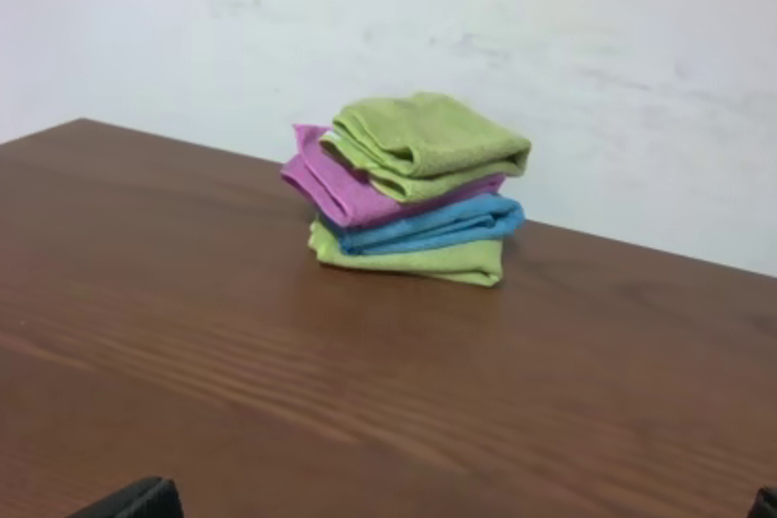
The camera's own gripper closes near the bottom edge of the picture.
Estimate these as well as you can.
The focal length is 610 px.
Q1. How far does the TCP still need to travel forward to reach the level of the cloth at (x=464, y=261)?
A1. Approximately 37.9 cm.

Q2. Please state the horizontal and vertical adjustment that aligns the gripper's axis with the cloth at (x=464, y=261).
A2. Right: 0.3 cm, then down: 11.6 cm.

